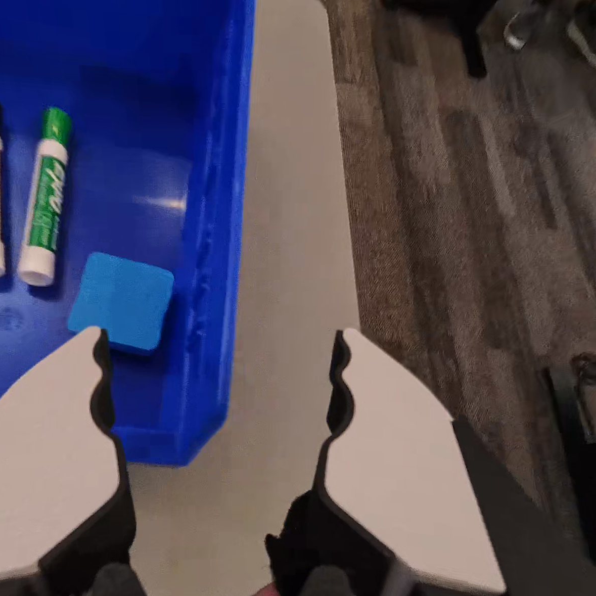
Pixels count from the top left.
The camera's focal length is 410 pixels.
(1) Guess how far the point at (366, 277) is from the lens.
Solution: 133.0cm
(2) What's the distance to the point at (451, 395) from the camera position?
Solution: 126.8cm
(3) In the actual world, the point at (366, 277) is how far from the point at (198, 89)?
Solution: 104.5cm
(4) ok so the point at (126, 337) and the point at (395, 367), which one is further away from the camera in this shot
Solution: the point at (126, 337)
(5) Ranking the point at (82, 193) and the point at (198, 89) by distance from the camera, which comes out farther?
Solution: the point at (198, 89)
